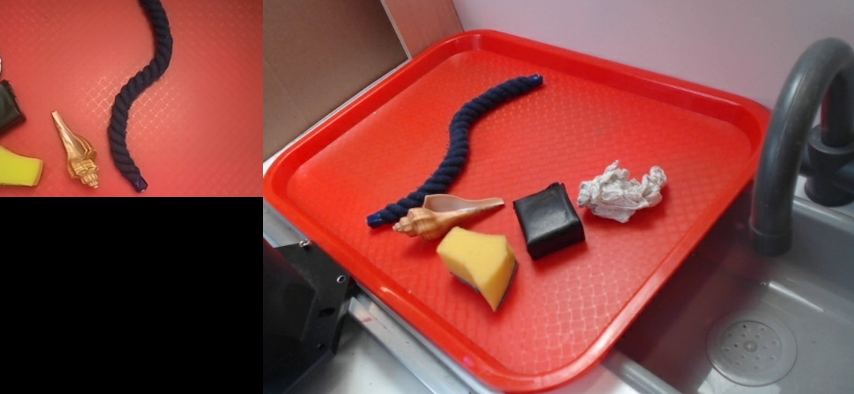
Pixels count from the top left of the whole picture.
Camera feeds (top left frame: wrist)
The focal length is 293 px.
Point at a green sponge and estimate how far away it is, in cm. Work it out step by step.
Pixel: (8, 169)
Edge pixels: (10, 150), (10, 186)
Size in pixels = 186 - 150 = 36 px
Real size ≈ 3.2 cm
Distance = focal length × real size / size in pixels = 293 × 3.2 / 36 = 26.0 cm
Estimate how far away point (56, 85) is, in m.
0.30
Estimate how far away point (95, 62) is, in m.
0.30
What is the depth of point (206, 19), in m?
0.31
